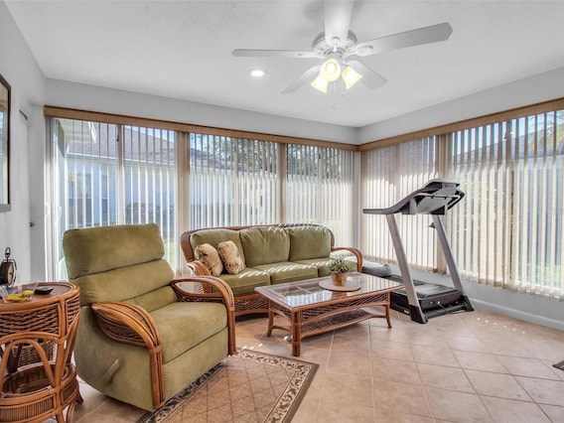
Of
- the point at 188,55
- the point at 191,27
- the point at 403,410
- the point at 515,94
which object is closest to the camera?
the point at 403,410

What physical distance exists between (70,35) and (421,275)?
500 centimetres

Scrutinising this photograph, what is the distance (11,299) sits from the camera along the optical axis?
4.83ft

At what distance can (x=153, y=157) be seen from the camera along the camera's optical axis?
388 cm

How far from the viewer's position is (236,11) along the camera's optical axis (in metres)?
2.12

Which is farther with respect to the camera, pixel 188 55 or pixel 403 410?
pixel 188 55

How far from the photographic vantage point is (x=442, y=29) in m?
1.76

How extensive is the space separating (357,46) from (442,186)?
191 centimetres

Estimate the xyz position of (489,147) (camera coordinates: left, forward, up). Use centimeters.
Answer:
(-249, 382, 77)

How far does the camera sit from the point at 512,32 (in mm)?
2489

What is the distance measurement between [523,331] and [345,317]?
1.81m

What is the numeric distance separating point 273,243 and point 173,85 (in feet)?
7.59

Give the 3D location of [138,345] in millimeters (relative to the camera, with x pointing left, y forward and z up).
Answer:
(863, 1810, -800)

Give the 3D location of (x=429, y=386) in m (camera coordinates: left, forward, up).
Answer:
(-1.03, 2.19, -1.22)

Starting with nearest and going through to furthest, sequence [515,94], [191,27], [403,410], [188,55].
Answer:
1. [403,410]
2. [191,27]
3. [188,55]
4. [515,94]

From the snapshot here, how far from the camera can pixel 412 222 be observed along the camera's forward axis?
478 centimetres

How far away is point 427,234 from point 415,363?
97.4 inches

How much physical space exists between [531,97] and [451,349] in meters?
2.76

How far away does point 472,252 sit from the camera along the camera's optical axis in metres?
4.00

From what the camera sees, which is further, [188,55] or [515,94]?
[515,94]

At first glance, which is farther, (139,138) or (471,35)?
(139,138)

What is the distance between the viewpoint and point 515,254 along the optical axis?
3588 mm

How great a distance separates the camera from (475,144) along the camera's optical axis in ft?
13.0
